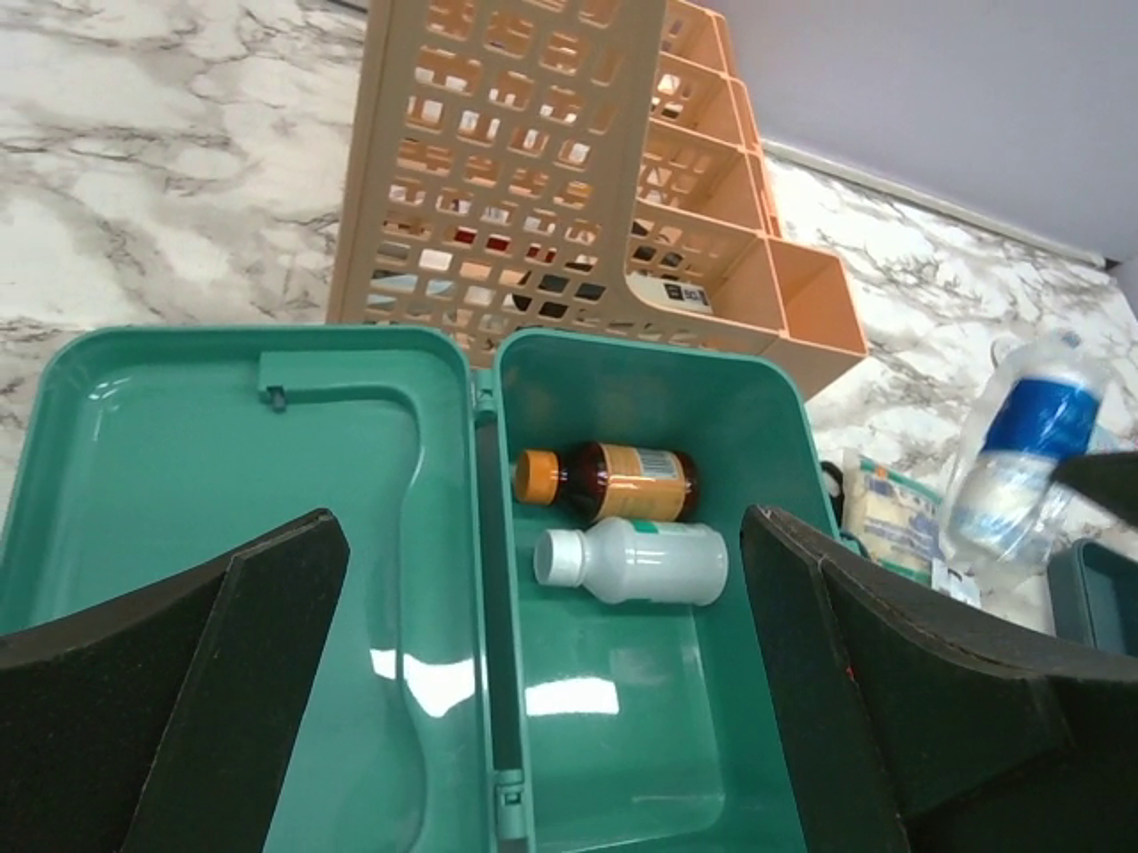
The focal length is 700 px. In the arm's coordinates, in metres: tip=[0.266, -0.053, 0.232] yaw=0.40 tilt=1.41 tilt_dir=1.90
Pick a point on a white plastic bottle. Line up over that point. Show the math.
White plastic bottle: at (641, 562)
Where the gripper would land: (435, 644)
Gap right in the image ≈ 0.111 m
Gap up in the image ≈ 0.063 m
Image right, in the arm's axes = (cos(yaw), sin(yaw)) = (cos(0.40), sin(0.40)) = (0.921, 0.389)
Image up, in the arm's axes = (-sin(yaw), cos(yaw)) = (-0.389, 0.921)
Move = gap right × image right + gap up × image up = 0.111 × (0.921, 0.389) + 0.063 × (-0.389, 0.921) = (0.078, 0.101) m
Target = tip + move = (0.266, -0.053) + (0.078, 0.101) = (0.344, 0.048) m
Length of the move = √(0.078² + 0.101²) = 0.128 m
Lined up to begin with (within 0.02 m)? 0.128 ≥ 0.02, so no
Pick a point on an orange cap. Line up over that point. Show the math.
Orange cap: at (537, 477)
Where the gripper would land: (435, 644)
Gap right in the image ≈ 0.058 m
Gap up in the image ≈ 0.106 m
Image right, in the arm's axes = (cos(yaw), sin(yaw)) = (cos(0.40), sin(0.40)) = (0.921, 0.389)
Image up, in the arm's axes = (-sin(yaw), cos(yaw)) = (-0.389, 0.921)
Move = gap right × image right + gap up × image up = 0.058 × (0.921, 0.389) + 0.106 × (-0.389, 0.921) = (0.012, 0.120) m
Target = tip + move = (0.266, -0.053) + (0.012, 0.120) = (0.278, 0.067) m
Length of the move = √(0.012² + 0.120²) = 0.121 m
Lined up to begin with (within 0.02 m)? 0.121 ≥ 0.02, so no
